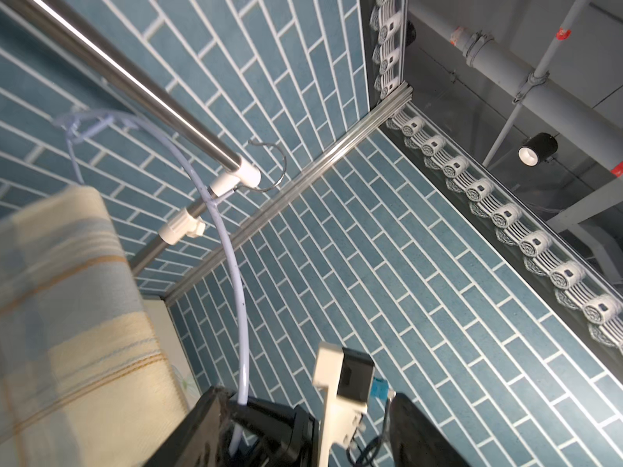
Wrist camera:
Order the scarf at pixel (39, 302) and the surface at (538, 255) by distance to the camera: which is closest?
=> The scarf at pixel (39, 302).
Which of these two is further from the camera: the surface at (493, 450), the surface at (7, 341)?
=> The surface at (493, 450).
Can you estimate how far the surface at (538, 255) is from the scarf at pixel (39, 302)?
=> 0.813 m.
